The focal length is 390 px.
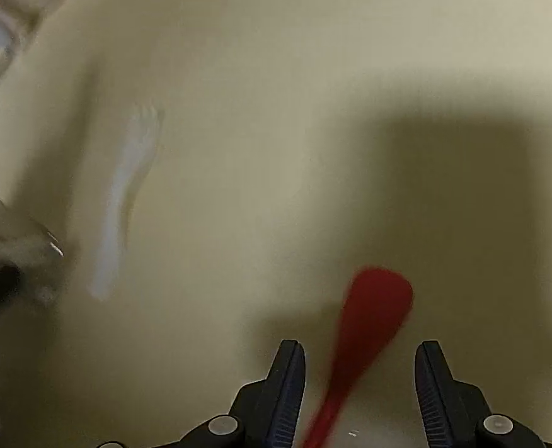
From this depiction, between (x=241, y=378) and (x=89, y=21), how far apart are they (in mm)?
358

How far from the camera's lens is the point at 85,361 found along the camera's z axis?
19.2cm

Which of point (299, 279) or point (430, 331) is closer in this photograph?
point (430, 331)

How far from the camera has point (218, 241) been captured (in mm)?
179

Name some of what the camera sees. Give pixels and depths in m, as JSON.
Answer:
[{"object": "white fork", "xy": [114, 204], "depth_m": 0.214}, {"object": "red spoon", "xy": [355, 366], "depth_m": 0.141}, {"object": "cream table", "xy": [488, 77], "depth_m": 0.156}]

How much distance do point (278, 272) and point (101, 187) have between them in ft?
0.44

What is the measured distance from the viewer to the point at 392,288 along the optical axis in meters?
0.14

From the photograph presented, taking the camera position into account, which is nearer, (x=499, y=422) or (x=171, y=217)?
(x=499, y=422)

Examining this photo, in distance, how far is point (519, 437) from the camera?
0.193 ft

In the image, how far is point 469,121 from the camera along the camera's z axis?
15.3 cm

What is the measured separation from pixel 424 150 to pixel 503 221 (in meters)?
0.05

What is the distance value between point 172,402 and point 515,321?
15.4 cm

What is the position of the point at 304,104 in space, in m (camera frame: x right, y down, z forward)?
(0.012, -0.060, 0.187)

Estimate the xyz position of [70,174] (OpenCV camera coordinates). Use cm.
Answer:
(-14.5, -3.6, 24.2)

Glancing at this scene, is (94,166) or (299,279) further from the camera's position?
(94,166)

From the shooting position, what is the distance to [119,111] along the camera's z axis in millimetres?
241

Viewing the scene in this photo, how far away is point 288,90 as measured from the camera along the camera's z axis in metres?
0.19

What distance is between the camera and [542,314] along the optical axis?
119 mm
